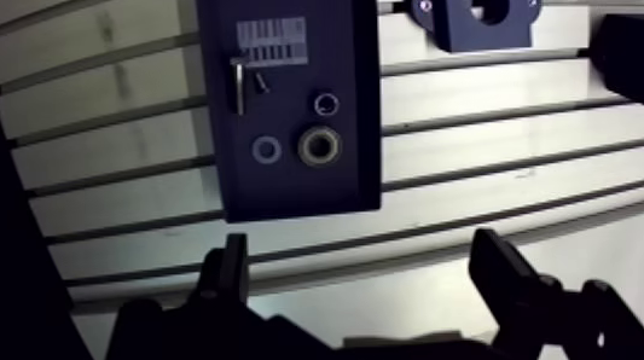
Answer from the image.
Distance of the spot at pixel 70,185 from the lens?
36.9 centimetres
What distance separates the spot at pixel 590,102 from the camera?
39.7 centimetres
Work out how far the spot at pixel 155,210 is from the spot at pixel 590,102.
42.2 centimetres
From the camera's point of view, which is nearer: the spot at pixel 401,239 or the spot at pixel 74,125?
The spot at pixel 74,125
